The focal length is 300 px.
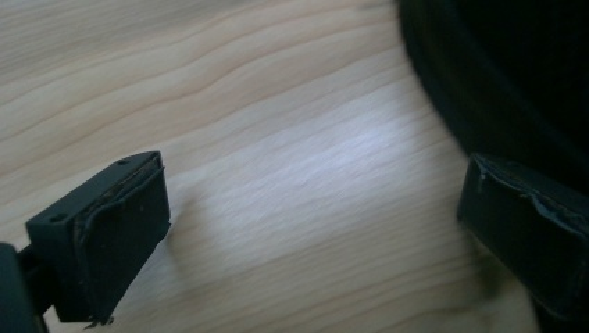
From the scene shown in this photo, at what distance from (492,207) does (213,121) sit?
0.307ft

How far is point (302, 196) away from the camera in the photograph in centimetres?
10.4

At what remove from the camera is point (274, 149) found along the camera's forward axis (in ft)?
0.36

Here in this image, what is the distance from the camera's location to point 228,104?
0.382 ft

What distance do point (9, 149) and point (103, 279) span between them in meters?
0.09

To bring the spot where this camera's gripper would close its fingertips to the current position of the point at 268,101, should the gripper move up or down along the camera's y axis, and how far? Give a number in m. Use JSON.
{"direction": "up", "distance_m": 0.020}

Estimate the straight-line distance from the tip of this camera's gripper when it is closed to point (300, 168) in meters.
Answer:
0.006

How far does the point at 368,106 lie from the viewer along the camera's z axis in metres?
0.12

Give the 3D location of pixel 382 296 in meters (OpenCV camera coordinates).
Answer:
(0.027, 0.040, 0.094)

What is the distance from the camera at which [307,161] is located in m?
0.11

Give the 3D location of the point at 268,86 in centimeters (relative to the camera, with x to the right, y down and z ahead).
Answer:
(-1.0, -3.2, 11.9)

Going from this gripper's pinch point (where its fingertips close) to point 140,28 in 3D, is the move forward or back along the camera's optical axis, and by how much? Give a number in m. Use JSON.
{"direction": "forward", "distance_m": 0.022}

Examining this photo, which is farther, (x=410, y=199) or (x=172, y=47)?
(x=172, y=47)

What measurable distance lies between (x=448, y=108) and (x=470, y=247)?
0.05 m

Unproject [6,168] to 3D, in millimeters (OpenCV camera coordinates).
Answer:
(-103, 1, 107)

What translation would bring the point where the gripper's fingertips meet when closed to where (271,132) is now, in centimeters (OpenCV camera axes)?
(-1.3, -0.8, 0.5)

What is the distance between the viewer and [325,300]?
9.3 cm

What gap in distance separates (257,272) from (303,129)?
0.173ft

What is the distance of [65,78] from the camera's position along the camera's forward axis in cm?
12.1

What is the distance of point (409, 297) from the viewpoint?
9.3 cm

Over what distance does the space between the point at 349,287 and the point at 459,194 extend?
0.05m

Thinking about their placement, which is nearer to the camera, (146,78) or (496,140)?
(496,140)

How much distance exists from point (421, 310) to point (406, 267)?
13mm

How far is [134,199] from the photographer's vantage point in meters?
0.07

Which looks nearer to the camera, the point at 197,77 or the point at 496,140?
the point at 496,140
